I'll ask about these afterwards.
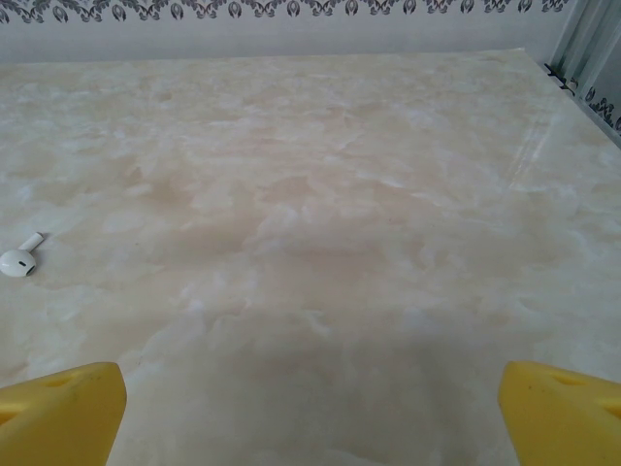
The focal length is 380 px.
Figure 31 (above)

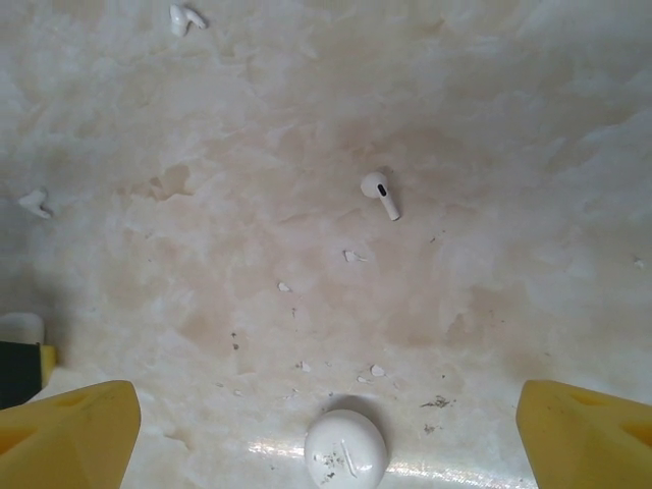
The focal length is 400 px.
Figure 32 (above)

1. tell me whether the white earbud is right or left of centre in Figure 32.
Left
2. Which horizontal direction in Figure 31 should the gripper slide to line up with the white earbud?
Left
